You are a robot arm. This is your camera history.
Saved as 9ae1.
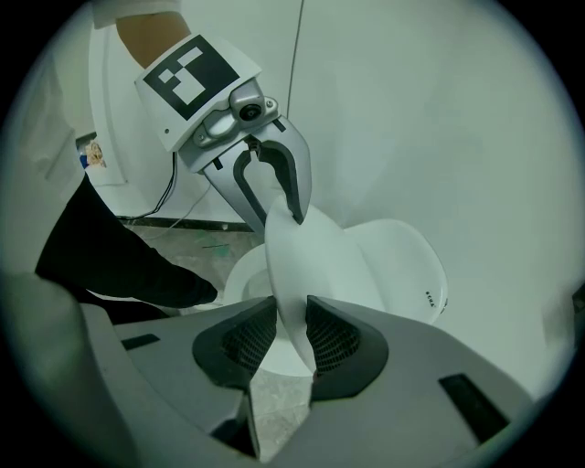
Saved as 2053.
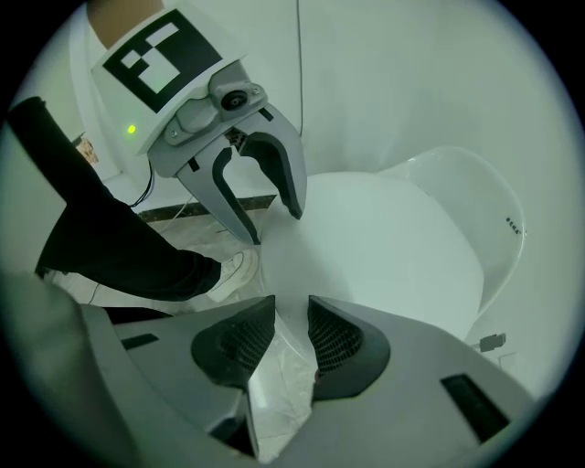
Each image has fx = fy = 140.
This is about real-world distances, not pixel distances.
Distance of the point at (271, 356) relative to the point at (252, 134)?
57.9 centimetres
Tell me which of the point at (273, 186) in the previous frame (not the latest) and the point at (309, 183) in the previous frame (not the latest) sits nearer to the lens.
the point at (309, 183) in the previous frame (not the latest)
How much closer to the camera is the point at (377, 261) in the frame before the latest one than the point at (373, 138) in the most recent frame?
15.0 centimetres
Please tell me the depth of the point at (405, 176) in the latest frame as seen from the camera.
30.9 centimetres
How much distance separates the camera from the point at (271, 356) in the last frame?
37.4 centimetres
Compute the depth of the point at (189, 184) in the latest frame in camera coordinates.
8.7 centimetres
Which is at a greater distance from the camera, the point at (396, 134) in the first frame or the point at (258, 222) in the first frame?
the point at (396, 134) in the first frame
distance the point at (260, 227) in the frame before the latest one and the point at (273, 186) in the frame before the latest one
59.4 centimetres
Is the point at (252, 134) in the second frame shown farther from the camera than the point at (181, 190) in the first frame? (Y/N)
N
